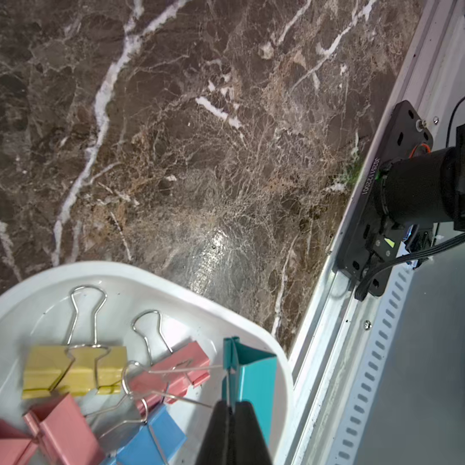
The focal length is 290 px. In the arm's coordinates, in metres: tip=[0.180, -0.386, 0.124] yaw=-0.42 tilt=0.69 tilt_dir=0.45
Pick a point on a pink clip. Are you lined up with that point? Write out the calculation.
Pink clip: pixel (54, 419)
Going straight down, the gripper lands at: (156, 339)
Offset right in the image ≈ -0.057 m
Offset up in the image ≈ -0.027 m
Image right, in the arm's axes = (cos(yaw), sin(yaw)) = (cos(-0.42), sin(-0.42)) = (0.913, -0.408)
Image up, in the arm's axes = (-sin(yaw), cos(yaw)) = (0.408, 0.913)
Move = offset right × image right + offset up × image up = -0.057 × (0.913, -0.408) + (-0.027) × (0.408, 0.913) = (-0.063, -0.001) m
New position = tip + move = (0.180, -0.386) + (-0.063, -0.001) = (0.117, -0.387) m
Length of the move = √((-0.063)² + (-0.001)²) = 0.063 m
Lined up (within 0.02 m)? 0.063 ≥ 0.02, so no
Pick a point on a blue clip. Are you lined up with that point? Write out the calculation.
Blue clip: pixel (139, 460)
Going straight down, the gripper lands at: (156, 339)
Offset right in the image ≈ -0.015 m
Offset up in the image ≈ -0.056 m
Image right, in the arm's axes = (cos(yaw), sin(yaw)) = (cos(-0.42), sin(-0.42)) = (0.913, -0.408)
Image up, in the arm's axes = (-sin(yaw), cos(yaw)) = (0.408, 0.913)
Move = offset right × image right + offset up × image up = -0.015 × (0.913, -0.408) + (-0.056) × (0.408, 0.913) = (-0.037, -0.045) m
New position = tip + move = (0.180, -0.386) + (-0.037, -0.045) = (0.143, -0.431) m
Length of the move = √((-0.037)² + (-0.045)²) = 0.058 m
Lined up (within 0.02 m)? 0.058 ≥ 0.02, so no
